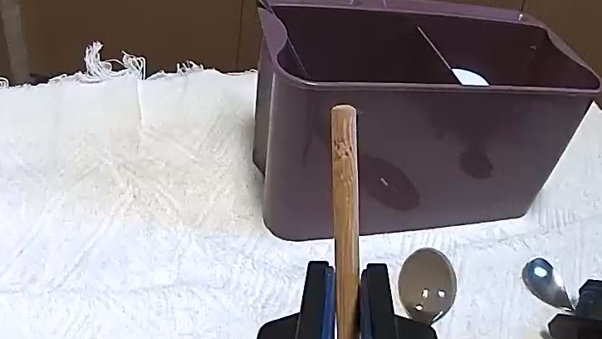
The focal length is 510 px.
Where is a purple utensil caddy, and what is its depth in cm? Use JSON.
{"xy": [447, 153], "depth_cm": 26.1}
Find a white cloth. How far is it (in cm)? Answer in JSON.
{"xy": [73, 247], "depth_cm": 23.8}
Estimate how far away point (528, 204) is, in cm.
32.0
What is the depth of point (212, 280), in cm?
24.5
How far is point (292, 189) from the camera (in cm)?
25.2
